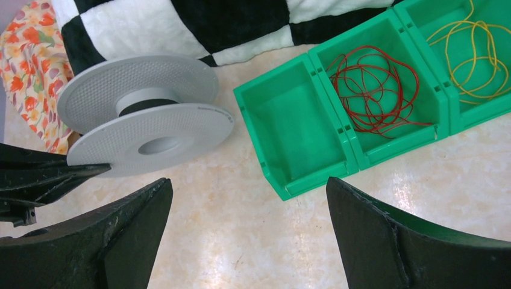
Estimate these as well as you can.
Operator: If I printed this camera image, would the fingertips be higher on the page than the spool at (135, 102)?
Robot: No.
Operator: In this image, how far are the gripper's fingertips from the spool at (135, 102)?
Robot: My estimate: 220mm.
